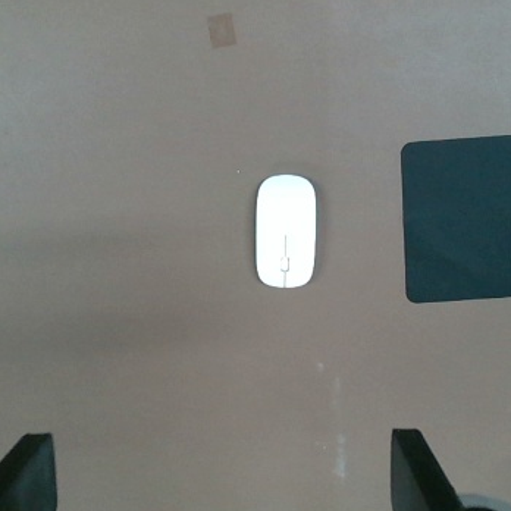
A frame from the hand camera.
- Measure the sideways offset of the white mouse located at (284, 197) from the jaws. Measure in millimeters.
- right: 32 mm
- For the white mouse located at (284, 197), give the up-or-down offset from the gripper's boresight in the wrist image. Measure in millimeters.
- up: 56 mm
